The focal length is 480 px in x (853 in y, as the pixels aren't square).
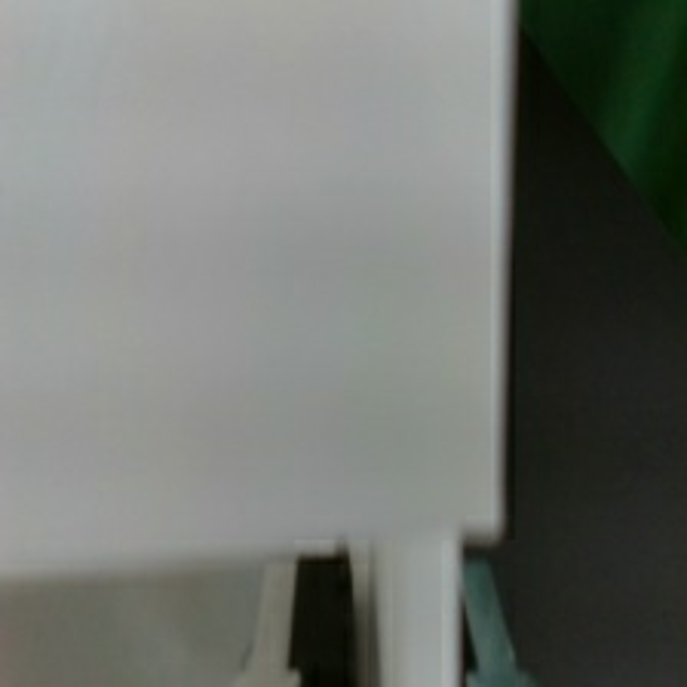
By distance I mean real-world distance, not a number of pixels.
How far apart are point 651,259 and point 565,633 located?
0.639 feet

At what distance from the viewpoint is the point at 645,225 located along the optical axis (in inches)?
13.32

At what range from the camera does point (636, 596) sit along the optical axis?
0.196 metres

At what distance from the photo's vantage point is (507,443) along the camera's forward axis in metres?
0.241

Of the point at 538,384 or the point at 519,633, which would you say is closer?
the point at 519,633

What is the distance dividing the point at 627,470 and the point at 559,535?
1.73 inches

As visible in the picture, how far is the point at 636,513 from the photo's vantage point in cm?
21.6

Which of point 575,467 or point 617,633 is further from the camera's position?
point 575,467

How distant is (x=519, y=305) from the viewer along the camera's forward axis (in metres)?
0.296

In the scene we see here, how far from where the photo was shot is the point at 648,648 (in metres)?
0.185

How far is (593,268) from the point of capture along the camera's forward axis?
315 mm

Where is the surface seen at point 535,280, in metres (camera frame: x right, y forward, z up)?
(0.119, 0.310, 0.021)

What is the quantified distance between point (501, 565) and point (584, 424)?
0.073 metres

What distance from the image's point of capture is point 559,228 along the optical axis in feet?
1.118

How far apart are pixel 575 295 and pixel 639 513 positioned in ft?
0.341

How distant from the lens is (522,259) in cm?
32.2

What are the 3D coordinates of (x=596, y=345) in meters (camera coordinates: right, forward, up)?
(0.140, 0.275, -0.002)

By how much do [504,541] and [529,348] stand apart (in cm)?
8.7

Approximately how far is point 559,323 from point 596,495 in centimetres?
8.0

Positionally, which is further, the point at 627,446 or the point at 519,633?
the point at 627,446

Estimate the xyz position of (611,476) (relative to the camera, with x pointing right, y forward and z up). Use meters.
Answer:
(0.123, 0.227, -0.037)
